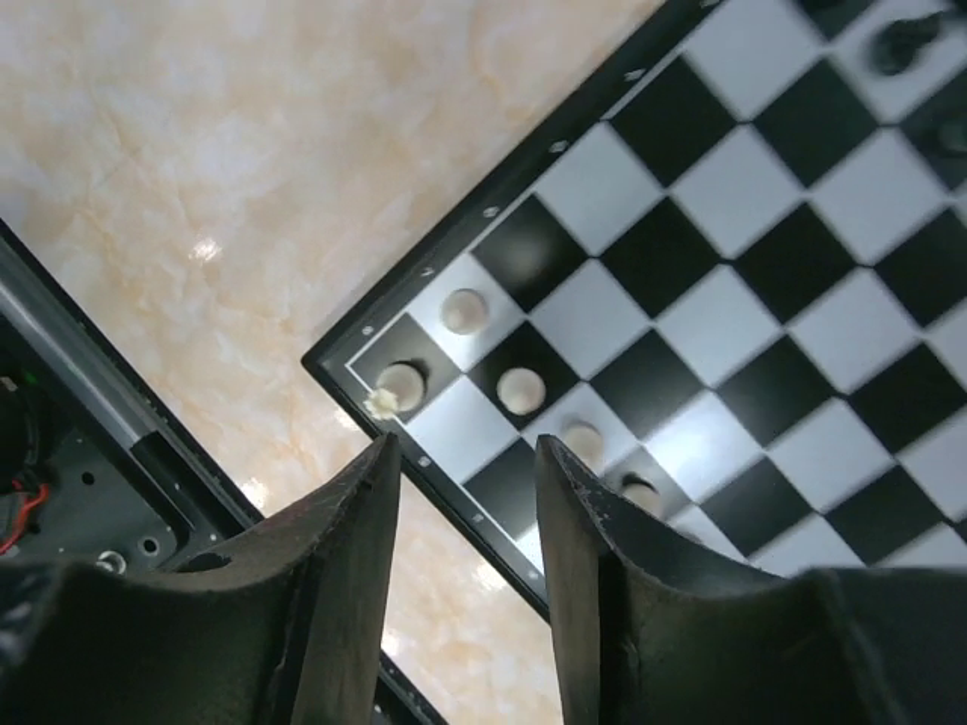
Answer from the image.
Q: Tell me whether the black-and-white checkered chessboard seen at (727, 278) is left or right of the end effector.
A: right
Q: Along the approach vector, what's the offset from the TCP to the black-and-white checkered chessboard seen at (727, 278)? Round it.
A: about 7 cm
